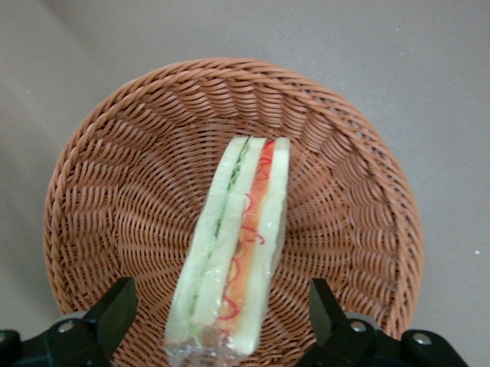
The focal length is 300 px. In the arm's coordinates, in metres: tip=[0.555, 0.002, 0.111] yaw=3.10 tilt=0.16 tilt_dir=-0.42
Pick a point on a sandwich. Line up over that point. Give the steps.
Sandwich: pixel (236, 252)
Going straight down, the gripper lands at: (225, 282)
Offset right in the image ≈ 0.005 m
Offset up in the image ≈ 0.014 m
Image right, in the arm's axes = (cos(yaw), sin(yaw)) = (cos(3.10), sin(3.10)) = (-0.999, 0.042)
Image up, in the arm's axes = (-sin(yaw), cos(yaw)) = (-0.042, -0.999)
Move = offset right × image right + offset up × image up = 0.005 × (-0.999, 0.042) + 0.014 × (-0.042, -0.999) = (-0.006, -0.014) m
New position = tip + move = (0.555, 0.002) + (-0.006, -0.014) = (0.549, -0.012) m
Distance to move = √((-0.006)² + (-0.014)²) = 0.015 m
Lined up before moving (within 0.02 m)? 0.015 < 0.02, so yes
